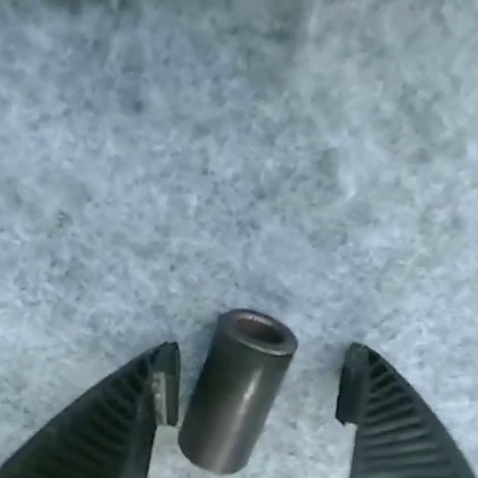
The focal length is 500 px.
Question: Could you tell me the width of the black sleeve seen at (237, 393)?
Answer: Approximately 1.8 cm.

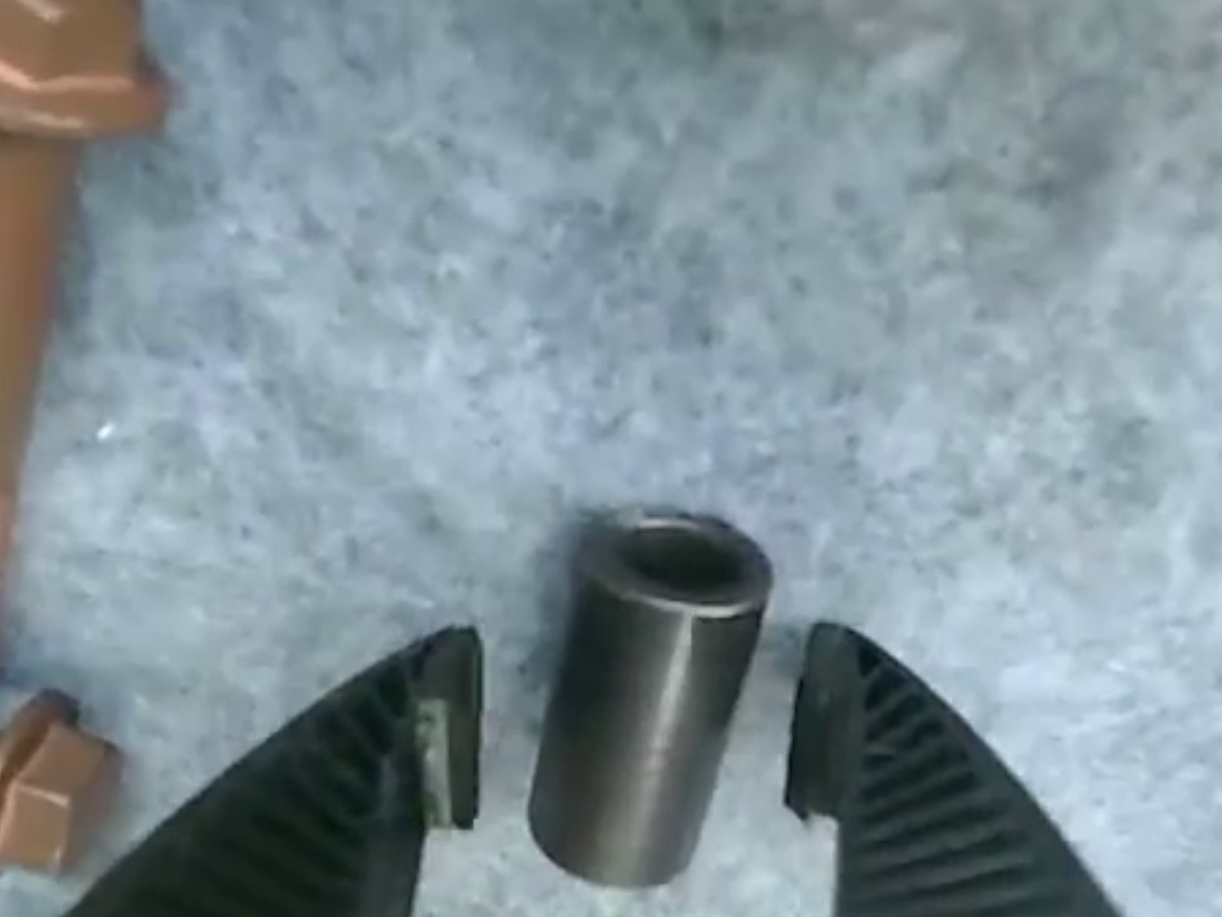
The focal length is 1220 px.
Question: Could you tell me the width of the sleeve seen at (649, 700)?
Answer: Approximately 1.7 cm.

